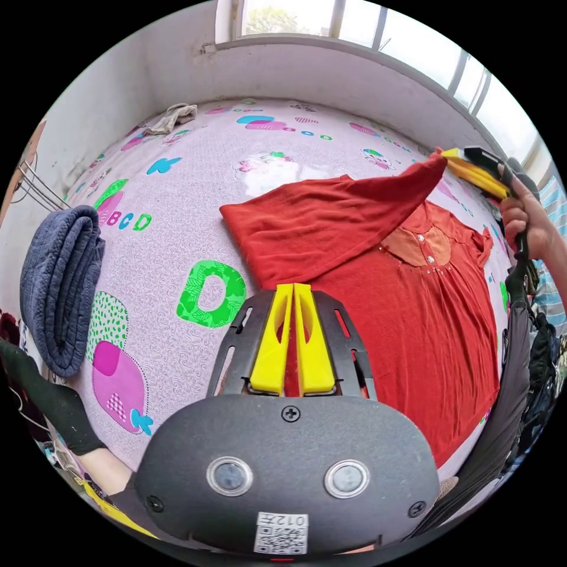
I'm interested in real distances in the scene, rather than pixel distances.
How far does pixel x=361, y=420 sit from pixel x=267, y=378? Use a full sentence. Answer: The segment joining pixel x=267, y=378 and pixel x=361, y=420 has a length of 40 mm.
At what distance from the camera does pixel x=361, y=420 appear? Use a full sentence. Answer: Pixel x=361, y=420 appears at a camera distance of 43 mm.
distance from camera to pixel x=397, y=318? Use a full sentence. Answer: In this image, the depth of pixel x=397, y=318 is roughly 183 mm.
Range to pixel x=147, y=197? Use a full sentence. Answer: From the lens, pixel x=147, y=197 is about 226 mm away.
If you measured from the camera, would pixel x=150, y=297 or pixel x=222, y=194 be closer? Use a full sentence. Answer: In this photo, of pixel x=150, y=297 and pixel x=222, y=194, the one closer to the camera is pixel x=150, y=297.
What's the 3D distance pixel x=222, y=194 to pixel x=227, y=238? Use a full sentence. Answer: Measured point to point, pixel x=222, y=194 and pixel x=227, y=238 are 96 mm apart.
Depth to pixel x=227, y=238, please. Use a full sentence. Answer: The photo places pixel x=227, y=238 at a depth of 203 mm.
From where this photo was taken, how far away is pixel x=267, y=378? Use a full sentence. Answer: The estimated depth of pixel x=267, y=378 from the camera is 64 mm.
